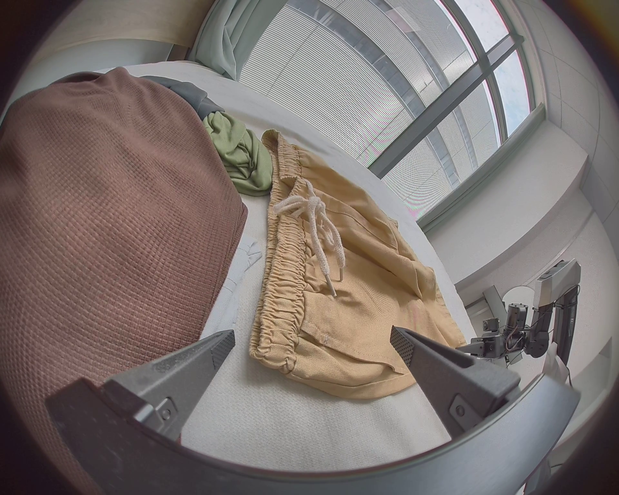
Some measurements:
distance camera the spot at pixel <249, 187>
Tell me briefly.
Maybe 17.0 cm.
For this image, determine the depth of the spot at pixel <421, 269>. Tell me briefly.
The spot at pixel <421, 269> sits about 24.9 cm away.
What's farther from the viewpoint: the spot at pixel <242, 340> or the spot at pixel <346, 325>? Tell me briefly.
The spot at pixel <346, 325> is the farther one.
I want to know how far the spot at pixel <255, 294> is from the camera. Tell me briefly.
Looks like 12.1 cm.
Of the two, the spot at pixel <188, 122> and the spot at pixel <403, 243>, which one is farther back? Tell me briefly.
The spot at pixel <403, 243> is more distant.
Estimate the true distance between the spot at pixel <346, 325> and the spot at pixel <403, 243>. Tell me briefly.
Close to 22.6 cm.
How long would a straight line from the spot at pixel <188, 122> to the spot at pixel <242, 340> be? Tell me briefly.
Looks like 20.2 cm.
